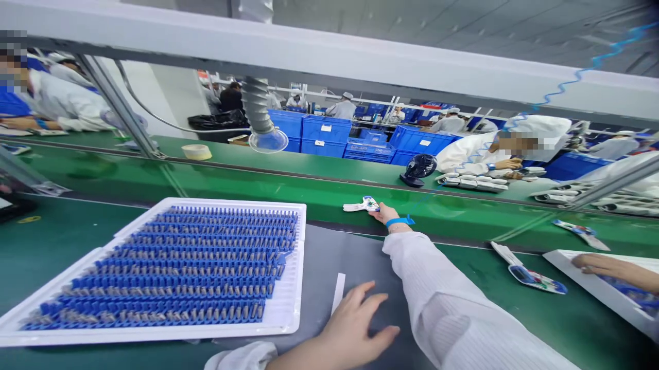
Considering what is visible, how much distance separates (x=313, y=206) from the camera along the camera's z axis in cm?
57.7

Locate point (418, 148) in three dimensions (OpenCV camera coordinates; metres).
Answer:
(1.180, -0.643, 1.981)

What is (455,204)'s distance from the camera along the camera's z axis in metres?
1.304

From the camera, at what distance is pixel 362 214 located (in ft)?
1.852

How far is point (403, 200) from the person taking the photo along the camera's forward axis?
0.979 m

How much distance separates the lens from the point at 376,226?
1.672 ft

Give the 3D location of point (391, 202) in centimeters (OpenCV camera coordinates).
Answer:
(39.4, 11.7, 92.5)

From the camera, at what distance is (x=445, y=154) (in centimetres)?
113.7

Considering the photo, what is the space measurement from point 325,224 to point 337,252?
116 millimetres

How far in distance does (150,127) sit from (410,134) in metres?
2.520

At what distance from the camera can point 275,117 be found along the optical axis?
72.65 inches

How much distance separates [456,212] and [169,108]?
294.3cm

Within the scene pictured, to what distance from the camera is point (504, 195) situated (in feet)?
3.072

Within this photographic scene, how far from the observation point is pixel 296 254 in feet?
1.130

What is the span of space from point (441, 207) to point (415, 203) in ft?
0.618

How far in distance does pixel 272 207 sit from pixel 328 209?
0.657ft

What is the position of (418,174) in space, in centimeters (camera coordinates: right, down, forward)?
(47.3, -8.1, 78.8)
